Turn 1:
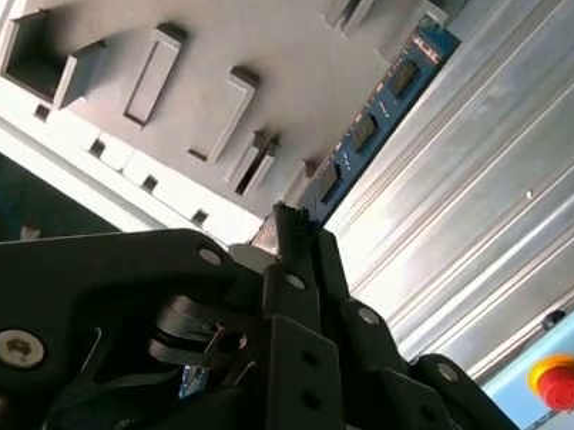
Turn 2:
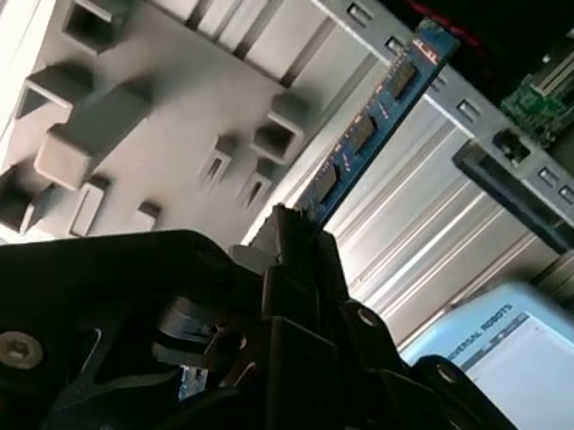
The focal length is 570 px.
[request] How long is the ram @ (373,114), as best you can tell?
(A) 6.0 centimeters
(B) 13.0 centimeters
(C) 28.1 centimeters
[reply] A
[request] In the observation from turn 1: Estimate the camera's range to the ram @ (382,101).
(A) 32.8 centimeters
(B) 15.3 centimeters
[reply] B
